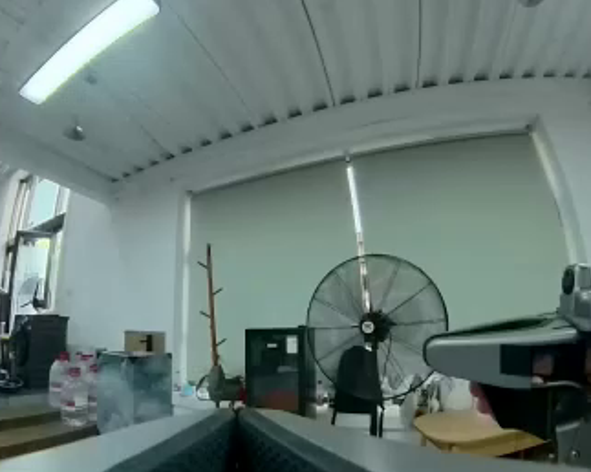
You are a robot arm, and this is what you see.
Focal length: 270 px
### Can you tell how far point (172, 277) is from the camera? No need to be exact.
approx. 9 feet

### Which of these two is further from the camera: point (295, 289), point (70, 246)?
point (70, 246)

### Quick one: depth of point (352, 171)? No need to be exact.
approx. 9 feet

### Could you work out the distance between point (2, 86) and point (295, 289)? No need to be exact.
approx. 10 feet

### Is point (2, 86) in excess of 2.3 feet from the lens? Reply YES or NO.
YES

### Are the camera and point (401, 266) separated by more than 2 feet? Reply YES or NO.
YES

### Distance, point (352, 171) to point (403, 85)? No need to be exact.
approx. 3 feet

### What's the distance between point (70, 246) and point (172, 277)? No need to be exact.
approx. 7 feet

